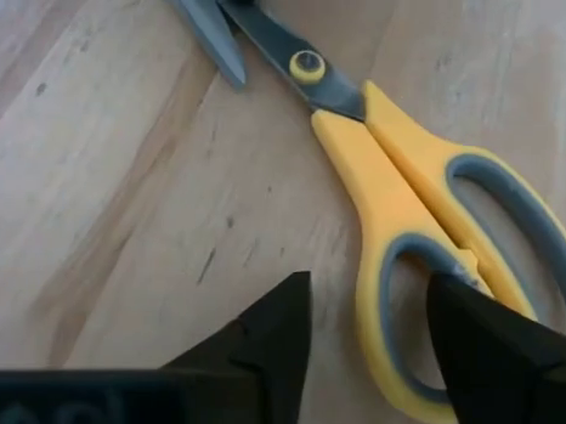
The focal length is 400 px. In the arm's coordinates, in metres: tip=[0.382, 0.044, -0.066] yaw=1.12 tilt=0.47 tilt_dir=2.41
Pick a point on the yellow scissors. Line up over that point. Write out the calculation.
Yellow scissors: at (425, 208)
Spot straight below the gripper: (368, 288)
Error right in the image ≈ 0.014 m
Error up in the image ≈ 0.022 m
Image right, in the arm's axes = (cos(yaw), sin(yaw)) = (cos(1.12), sin(1.12)) = (0.436, 0.900)
Image up, in the arm's axes = (-sin(yaw), cos(yaw)) = (-0.900, 0.436)
Move = error right × image right + error up × image up = 0.014 × (0.436, 0.900) + 0.022 × (-0.900, 0.436) = (-0.014, 0.022) m
New position = tip + move = (0.382, 0.044) + (-0.014, 0.022) = (0.368, 0.066) m
Distance to move = √((-0.014)² + 0.022²) = 0.026 m
Lined up to begin with (within 0.02 m)? 0.026 ≥ 0.02, so no
